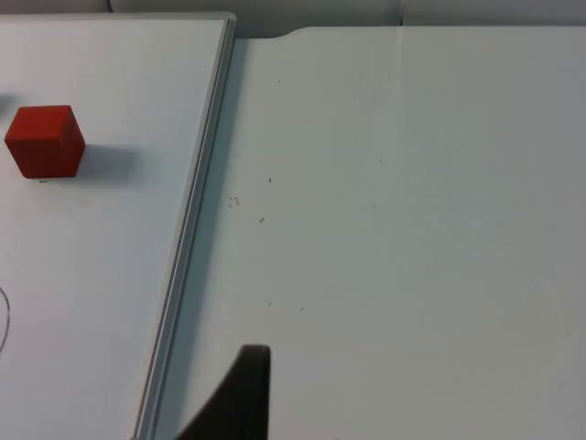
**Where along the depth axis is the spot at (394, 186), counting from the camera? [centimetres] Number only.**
52.6

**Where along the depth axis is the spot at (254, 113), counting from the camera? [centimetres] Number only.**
61.1

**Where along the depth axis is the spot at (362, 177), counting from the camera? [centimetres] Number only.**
53.7

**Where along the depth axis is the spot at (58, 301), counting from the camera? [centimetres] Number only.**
44.9

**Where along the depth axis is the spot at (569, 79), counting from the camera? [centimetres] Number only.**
62.2

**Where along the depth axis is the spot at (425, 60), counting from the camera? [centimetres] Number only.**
66.0

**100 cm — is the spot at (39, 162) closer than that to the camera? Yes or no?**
Yes.

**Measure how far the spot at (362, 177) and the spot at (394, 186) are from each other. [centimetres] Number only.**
3.2

